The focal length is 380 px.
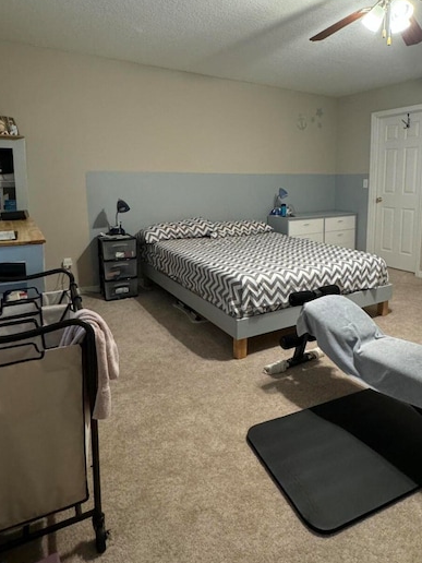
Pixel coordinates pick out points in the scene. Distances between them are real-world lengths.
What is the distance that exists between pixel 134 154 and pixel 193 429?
318 centimetres

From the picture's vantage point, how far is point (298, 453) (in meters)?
1.84

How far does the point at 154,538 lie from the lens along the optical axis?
153cm

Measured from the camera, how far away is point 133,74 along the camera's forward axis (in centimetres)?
400

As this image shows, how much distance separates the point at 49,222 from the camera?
13.5 feet

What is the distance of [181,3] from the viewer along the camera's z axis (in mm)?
2532

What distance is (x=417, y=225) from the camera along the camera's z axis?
4.55 meters

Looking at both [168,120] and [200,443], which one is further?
[168,120]

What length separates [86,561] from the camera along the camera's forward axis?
1471mm

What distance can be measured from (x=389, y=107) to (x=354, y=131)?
0.67 metres

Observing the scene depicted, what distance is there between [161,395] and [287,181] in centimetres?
382

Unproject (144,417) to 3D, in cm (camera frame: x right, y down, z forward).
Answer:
(-33, 69, 220)

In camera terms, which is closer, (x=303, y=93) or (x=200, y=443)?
(x=200, y=443)

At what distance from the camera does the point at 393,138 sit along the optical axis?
464 centimetres

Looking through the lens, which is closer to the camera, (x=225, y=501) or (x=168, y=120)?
(x=225, y=501)

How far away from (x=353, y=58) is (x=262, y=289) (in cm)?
270

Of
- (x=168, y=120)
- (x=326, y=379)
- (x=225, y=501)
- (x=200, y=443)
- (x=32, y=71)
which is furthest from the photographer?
(x=168, y=120)

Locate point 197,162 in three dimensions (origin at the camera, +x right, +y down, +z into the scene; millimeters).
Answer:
(-144, -1508, 4593)

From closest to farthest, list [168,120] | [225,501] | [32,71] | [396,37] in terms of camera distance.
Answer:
[225,501], [396,37], [32,71], [168,120]

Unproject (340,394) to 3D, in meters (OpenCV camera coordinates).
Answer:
(0.78, 0.65, 2.29)

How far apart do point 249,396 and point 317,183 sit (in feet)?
13.6

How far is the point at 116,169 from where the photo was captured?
13.8 feet

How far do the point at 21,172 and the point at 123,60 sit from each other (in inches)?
66.9
